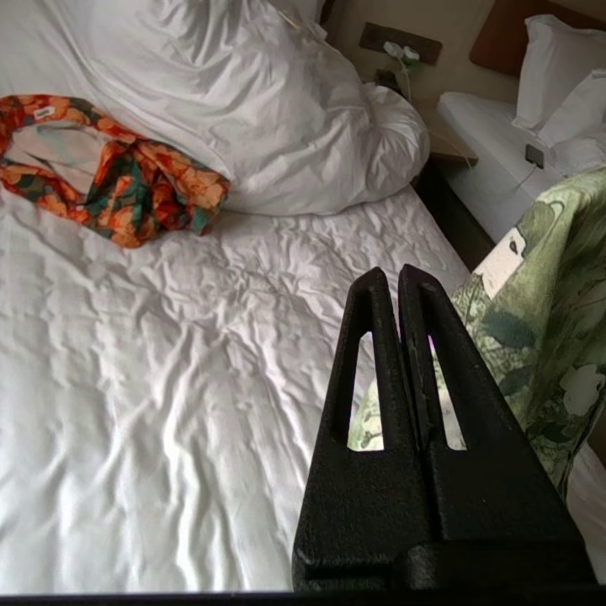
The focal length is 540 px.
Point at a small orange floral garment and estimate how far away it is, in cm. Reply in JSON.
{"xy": [155, 194], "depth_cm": 95.6}
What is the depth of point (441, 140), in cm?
205.9
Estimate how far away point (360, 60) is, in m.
2.066
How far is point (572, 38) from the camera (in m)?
2.126
